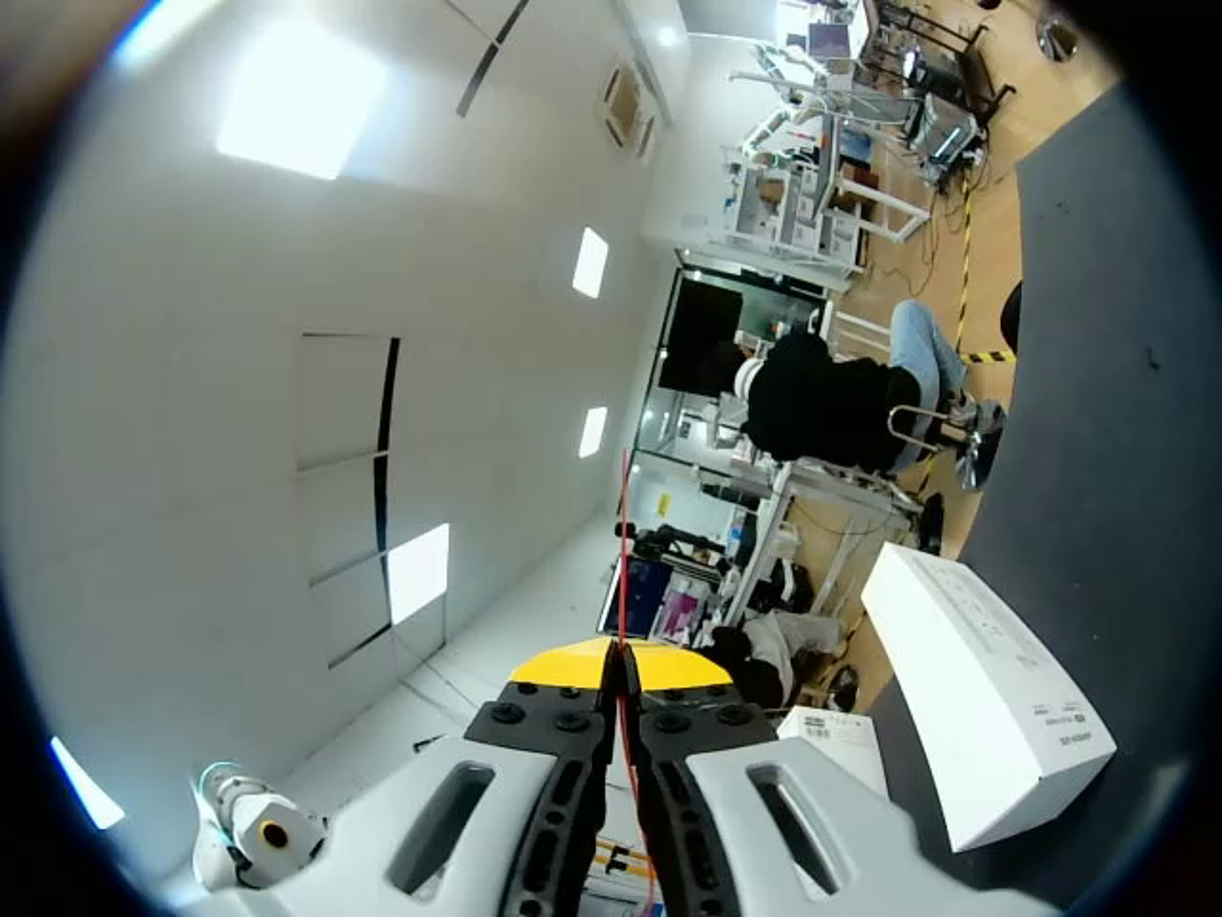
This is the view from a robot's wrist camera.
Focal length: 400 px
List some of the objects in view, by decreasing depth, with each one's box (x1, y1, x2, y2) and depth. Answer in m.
- ceiling light panel: [579, 407, 607, 458], 4.877 m
- ceiling light panel: [573, 227, 609, 298], 3.407 m
- white cardboard box: [792, 224, 817, 250], 3.399 m
- ceiling light panel: [388, 523, 451, 625], 2.371 m
- white cardboard box: [777, 705, 890, 799], 0.307 m

